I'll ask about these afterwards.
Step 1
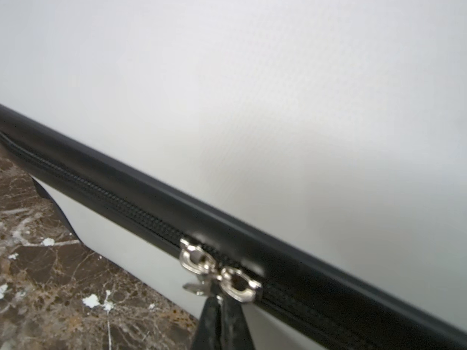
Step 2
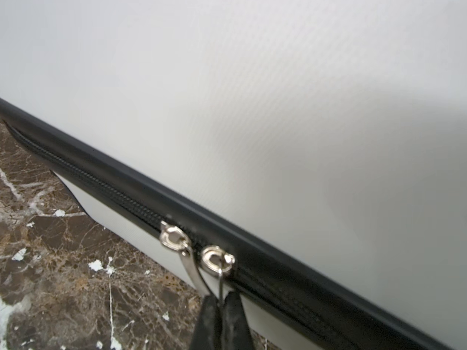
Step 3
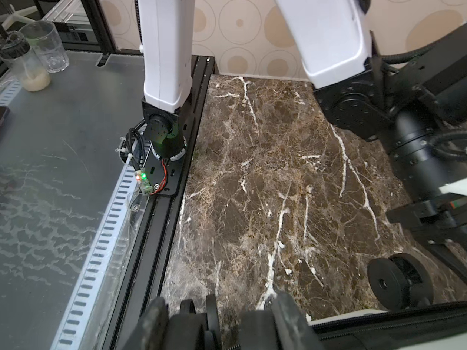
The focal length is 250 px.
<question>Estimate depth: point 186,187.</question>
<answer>around 18.4 inches</answer>
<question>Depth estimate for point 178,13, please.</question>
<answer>around 9.7 inches</answer>
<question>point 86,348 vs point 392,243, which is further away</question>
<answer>point 392,243</answer>
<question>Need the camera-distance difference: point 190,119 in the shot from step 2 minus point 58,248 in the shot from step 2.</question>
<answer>around -5.3 inches</answer>
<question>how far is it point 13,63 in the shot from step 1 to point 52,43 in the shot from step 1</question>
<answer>around 1.0 inches</answer>
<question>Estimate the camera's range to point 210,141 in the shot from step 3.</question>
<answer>around 20.7 inches</answer>
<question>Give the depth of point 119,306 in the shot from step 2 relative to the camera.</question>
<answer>around 6.9 inches</answer>
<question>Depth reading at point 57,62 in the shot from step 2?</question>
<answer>around 3.0 inches</answer>
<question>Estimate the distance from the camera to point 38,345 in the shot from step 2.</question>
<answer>around 6.3 inches</answer>
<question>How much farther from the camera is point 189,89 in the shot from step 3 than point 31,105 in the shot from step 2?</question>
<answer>11.0 inches</answer>
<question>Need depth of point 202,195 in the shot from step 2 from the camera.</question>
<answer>around 3.0 inches</answer>
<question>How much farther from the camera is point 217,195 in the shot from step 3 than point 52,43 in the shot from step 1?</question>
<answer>15.5 inches</answer>
